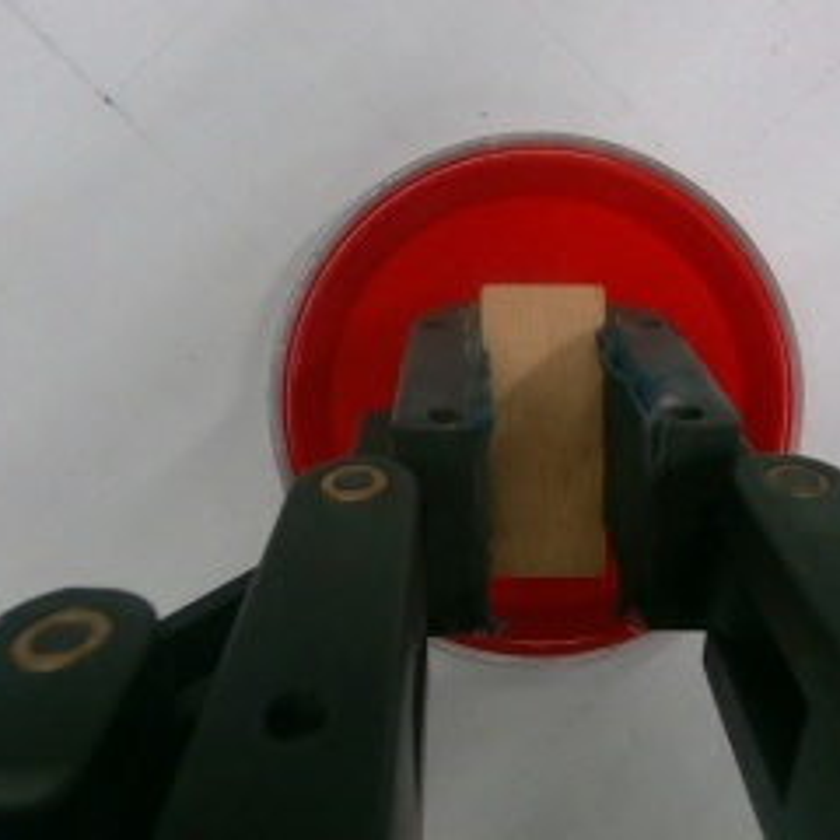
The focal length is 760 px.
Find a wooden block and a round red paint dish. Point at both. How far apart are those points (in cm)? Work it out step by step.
Wooden block: at (540, 320), depth ~ 10.1 cm
Round red paint dish: at (526, 208), depth ~ 11.4 cm
Offset in the image plane ~ 1.9 cm
Depth offset = 11.4 - 10.1 = 1.3 cm
Distance = sqrt(offset in the image plane**2 + depth offset**2) = sqrt(1.9**2 + 1.3**2) = 2.3 cm
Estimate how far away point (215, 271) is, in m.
0.13
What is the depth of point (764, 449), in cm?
11.5
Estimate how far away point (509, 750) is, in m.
0.13
